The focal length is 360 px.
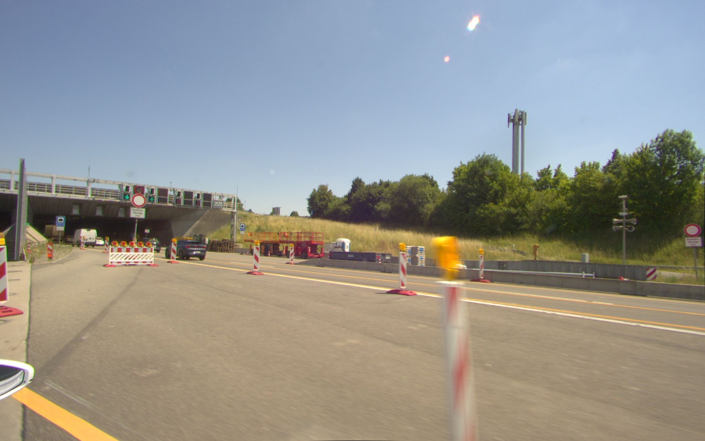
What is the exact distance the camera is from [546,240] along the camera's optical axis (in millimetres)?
41178

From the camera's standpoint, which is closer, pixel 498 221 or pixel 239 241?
pixel 498 221

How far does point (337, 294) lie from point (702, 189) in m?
42.7

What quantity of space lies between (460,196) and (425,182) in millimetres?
10292

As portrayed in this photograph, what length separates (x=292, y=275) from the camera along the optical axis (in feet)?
56.0

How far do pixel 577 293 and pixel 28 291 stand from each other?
18.1 m

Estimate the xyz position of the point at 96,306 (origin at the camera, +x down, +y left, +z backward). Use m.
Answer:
(1.63, 5.51, -7.76)

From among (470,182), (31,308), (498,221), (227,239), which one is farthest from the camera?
(227,239)

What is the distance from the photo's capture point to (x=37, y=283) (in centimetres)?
1116

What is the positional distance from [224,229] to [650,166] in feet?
217

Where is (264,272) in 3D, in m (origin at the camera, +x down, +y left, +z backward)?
(2.17, 4.41, -17.87)

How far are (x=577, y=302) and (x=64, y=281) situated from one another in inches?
648

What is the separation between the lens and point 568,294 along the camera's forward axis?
13683mm

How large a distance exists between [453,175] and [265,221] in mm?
34728

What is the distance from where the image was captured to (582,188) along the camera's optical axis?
137 feet

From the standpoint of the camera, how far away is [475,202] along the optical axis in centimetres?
4988

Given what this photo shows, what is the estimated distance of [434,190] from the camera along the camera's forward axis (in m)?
63.4

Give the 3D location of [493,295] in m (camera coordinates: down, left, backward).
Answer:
(2.21, -4.74, -12.14)

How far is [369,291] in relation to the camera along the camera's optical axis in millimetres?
11899

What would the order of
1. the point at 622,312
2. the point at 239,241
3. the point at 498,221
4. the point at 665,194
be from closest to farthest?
the point at 622,312 → the point at 665,194 → the point at 498,221 → the point at 239,241

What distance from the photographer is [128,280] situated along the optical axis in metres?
12.8

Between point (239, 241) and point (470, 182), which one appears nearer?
point (470, 182)

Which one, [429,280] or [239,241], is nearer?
[429,280]
